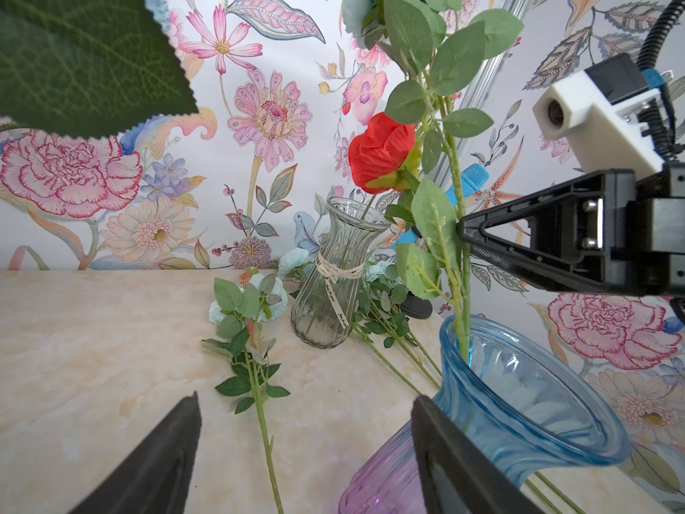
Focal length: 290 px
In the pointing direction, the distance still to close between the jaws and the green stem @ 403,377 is 25.8 cm.
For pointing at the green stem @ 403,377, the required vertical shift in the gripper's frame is down.
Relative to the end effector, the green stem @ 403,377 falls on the right.
